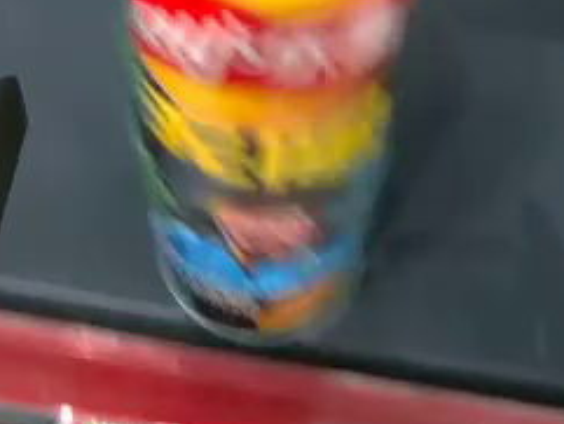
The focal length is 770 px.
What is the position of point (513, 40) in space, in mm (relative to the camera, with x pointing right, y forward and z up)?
(90, 297, 66)

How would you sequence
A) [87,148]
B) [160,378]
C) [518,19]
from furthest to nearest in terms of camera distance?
[518,19], [87,148], [160,378]

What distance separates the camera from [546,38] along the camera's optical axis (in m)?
0.299

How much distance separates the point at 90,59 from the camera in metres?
0.283

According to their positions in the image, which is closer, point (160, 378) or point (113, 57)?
point (160, 378)

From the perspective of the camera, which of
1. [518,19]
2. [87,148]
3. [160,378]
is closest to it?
[160,378]

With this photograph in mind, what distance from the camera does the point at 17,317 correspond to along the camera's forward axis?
9.29 inches

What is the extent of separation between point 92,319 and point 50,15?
12.6cm

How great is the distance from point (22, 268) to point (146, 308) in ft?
0.137

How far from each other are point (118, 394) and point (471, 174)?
0.137 meters

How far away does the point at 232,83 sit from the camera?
123 mm

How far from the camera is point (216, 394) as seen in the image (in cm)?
23.3

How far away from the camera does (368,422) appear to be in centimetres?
23.0

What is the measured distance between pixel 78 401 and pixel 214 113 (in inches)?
5.41

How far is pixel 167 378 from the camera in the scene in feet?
0.763

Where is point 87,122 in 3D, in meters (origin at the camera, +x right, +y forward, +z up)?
(-0.068, 0.269, 0.031)

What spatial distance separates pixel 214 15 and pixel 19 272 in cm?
15.8

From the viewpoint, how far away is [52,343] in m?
0.233

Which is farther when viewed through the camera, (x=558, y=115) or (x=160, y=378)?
(x=558, y=115)

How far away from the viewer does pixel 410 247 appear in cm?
25.4

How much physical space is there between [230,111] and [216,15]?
25mm

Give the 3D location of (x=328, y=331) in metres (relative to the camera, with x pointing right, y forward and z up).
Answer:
(0.014, 0.240, -0.036)
